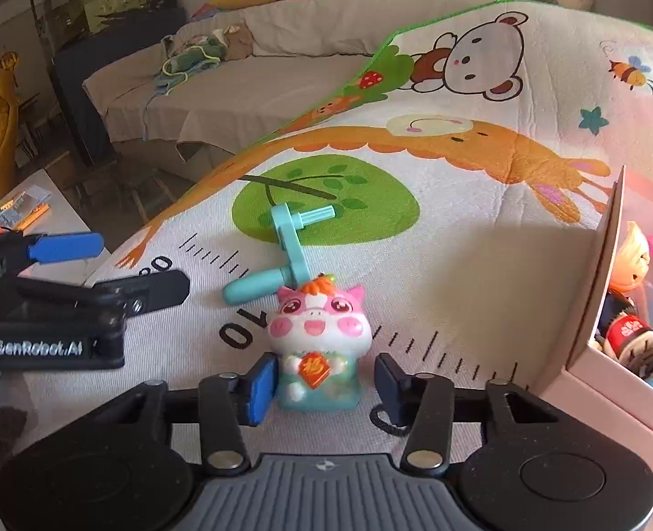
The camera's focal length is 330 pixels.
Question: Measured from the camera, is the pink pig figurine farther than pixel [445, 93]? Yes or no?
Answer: No

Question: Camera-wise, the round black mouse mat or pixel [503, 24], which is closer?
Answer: I can't answer that: there isn't a round black mouse mat in the photo.

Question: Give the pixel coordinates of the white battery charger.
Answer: I don't see the white battery charger anywhere in the frame.

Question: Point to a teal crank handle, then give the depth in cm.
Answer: [295, 257], 21 centimetres

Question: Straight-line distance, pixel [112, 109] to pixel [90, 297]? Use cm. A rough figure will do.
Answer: Somewhere around 188 centimetres.

